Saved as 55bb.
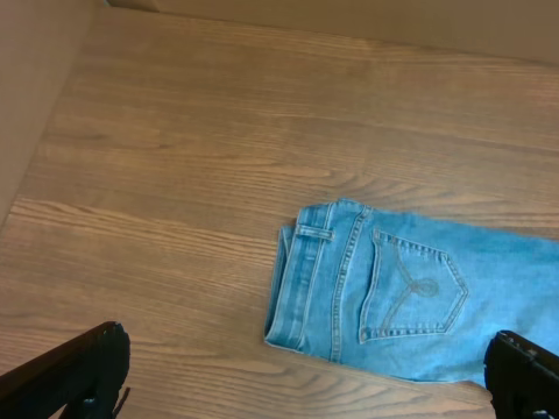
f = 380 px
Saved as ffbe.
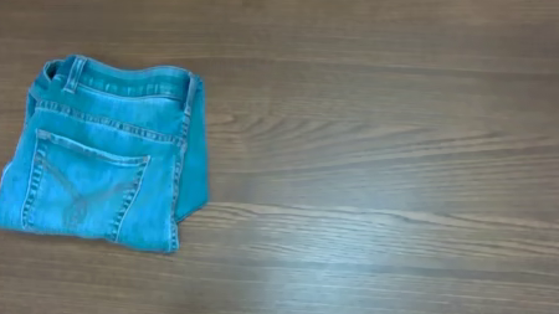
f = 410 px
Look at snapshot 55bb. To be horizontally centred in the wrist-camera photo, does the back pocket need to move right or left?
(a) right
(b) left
b
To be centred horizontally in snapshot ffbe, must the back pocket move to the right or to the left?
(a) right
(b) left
a
